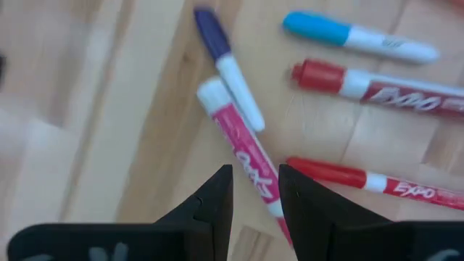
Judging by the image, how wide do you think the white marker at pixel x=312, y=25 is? 1.2 cm
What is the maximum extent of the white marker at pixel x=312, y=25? 9.1 cm
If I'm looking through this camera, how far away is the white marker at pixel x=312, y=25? 13.6 cm
